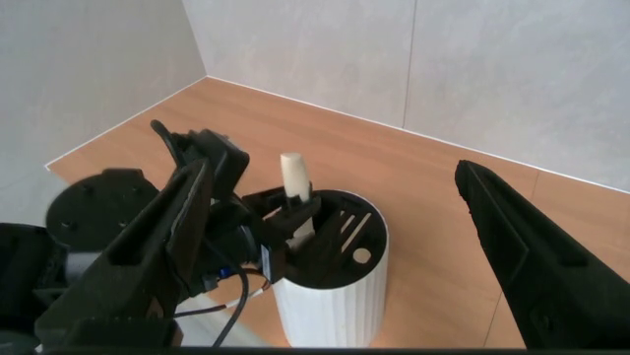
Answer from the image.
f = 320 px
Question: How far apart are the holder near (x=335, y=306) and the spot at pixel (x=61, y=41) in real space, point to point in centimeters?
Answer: The distance is about 95.7 cm.

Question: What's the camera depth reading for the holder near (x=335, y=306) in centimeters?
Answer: Looks like 34.6 cm.

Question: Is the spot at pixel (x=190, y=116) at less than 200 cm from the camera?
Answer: Yes

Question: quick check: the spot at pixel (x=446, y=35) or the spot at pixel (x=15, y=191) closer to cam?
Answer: The spot at pixel (x=446, y=35) is nearer.

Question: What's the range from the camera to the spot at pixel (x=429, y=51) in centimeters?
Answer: The camera is 67.3 cm from the spot at pixel (x=429, y=51).

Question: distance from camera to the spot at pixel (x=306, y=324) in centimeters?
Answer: The camera is 37.3 cm from the spot at pixel (x=306, y=324).

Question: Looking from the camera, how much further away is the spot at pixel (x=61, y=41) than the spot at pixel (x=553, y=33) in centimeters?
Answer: Estimated 29.0 cm.

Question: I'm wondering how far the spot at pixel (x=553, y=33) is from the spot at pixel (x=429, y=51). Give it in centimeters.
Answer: That's roughly 21.2 cm.

